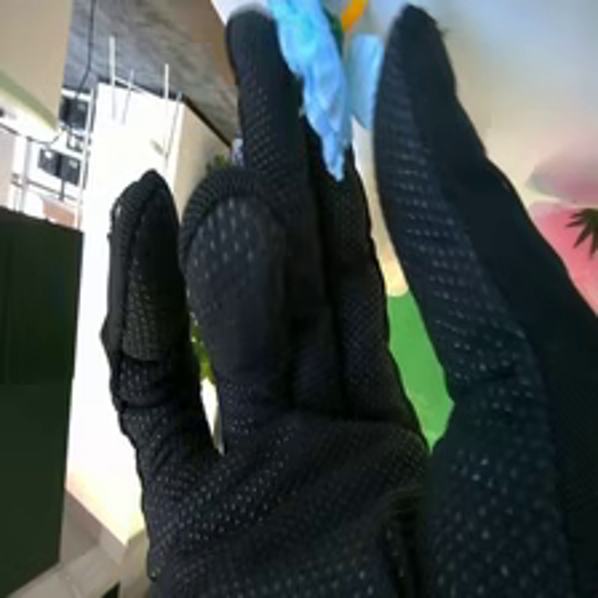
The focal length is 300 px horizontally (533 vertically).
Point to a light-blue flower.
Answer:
(321, 73)

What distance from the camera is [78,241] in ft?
1.79

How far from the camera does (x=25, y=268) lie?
1.511ft

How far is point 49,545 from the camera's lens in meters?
0.52
